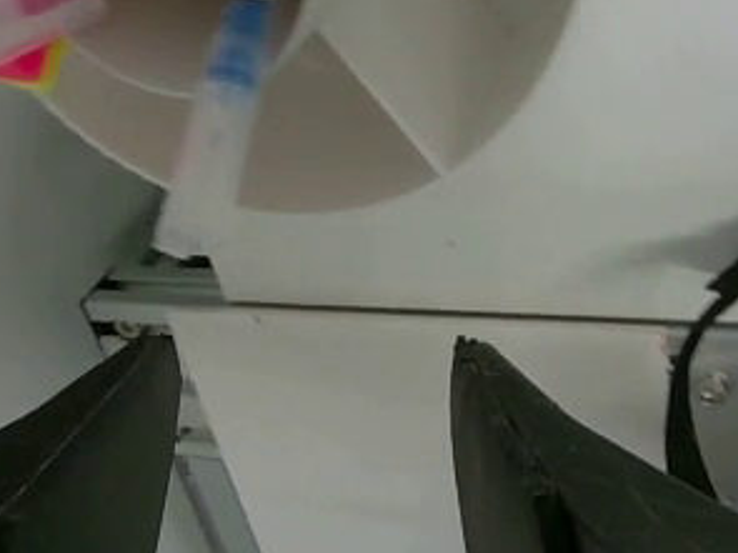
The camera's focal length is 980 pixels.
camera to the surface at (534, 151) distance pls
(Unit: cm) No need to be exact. 30 cm
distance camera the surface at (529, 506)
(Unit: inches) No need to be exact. 3 in
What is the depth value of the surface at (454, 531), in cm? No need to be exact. 42 cm
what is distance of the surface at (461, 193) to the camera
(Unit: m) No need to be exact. 0.32 m
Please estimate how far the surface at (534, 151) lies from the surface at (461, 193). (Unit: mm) 30 mm
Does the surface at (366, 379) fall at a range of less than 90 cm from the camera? yes
